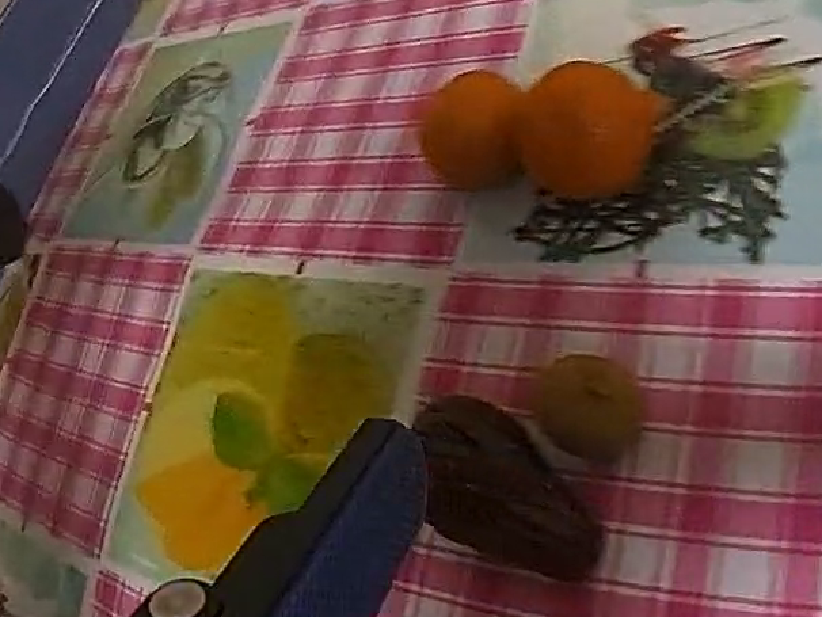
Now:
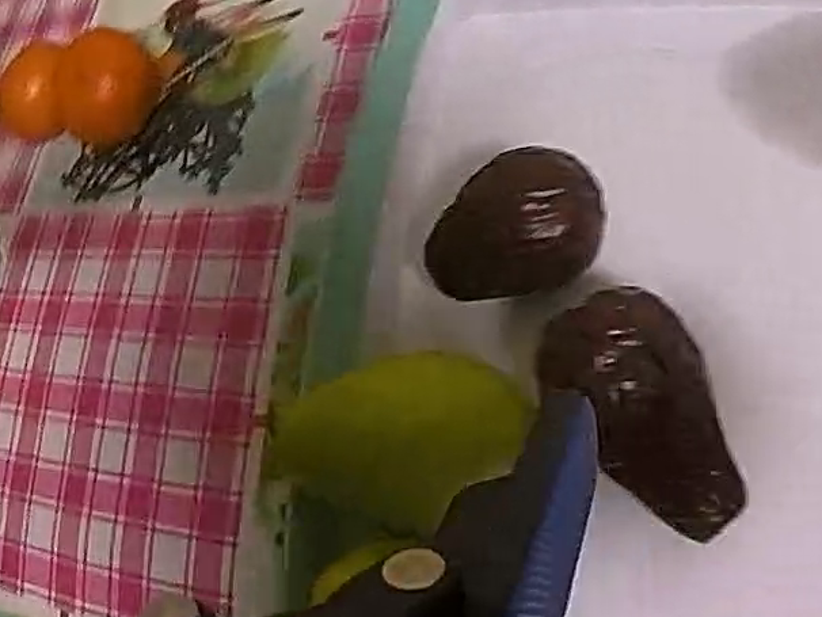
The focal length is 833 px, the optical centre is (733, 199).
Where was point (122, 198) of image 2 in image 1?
[615, 261]
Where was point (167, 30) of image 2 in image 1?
[638, 68]
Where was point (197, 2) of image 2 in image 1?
[672, 38]
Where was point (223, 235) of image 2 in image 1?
[778, 312]
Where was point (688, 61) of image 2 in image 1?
out of view
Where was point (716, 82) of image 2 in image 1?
out of view
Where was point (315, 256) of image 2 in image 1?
out of view
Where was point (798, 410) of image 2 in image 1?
out of view
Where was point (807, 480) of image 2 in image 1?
out of view
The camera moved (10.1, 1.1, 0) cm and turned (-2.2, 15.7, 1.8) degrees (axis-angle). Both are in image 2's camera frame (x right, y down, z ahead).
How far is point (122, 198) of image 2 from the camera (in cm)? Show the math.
In image 1: (615, 261)
Lens distortion: too large to triangulate
Depth ~ 21.1 cm
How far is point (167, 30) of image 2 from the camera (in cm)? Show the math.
In image 1: (638, 68)
Lens distortion: too large to triangulate
Depth ~ 24.3 cm
